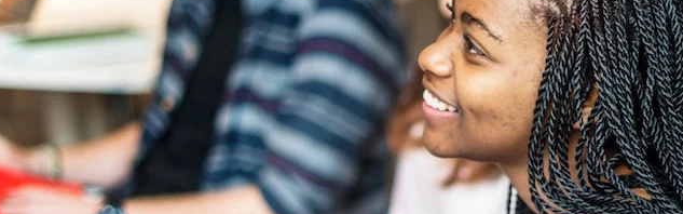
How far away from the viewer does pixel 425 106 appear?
113 centimetres

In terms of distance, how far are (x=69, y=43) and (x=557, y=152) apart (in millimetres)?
1623

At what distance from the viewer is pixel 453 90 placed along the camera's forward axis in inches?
42.8

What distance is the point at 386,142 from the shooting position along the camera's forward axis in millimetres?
2028

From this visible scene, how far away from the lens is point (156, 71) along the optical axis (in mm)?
2429

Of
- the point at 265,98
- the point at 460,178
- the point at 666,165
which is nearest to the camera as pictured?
the point at 666,165

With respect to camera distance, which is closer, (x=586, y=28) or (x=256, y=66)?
(x=586, y=28)

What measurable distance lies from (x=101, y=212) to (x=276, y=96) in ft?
1.01

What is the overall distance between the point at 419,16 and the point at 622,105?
2.53m

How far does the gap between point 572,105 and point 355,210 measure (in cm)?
105

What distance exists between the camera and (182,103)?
2.15m

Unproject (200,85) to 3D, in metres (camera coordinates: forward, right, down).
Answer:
(2.14, -0.22, -0.03)

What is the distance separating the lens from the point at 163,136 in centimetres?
217

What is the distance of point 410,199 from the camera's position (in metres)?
1.75

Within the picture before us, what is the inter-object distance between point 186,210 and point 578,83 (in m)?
1.05

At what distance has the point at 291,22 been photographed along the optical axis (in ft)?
6.52

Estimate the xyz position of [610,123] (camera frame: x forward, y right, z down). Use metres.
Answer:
(0.99, 0.20, 0.01)

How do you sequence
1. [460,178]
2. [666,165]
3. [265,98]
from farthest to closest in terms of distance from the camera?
[265,98] → [460,178] → [666,165]

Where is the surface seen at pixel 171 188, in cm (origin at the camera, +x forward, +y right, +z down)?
(213, -27, 13)

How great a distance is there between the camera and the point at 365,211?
2.06 metres

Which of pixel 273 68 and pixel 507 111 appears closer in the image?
pixel 507 111

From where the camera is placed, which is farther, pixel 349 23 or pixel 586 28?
pixel 349 23

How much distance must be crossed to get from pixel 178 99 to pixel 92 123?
1042 millimetres
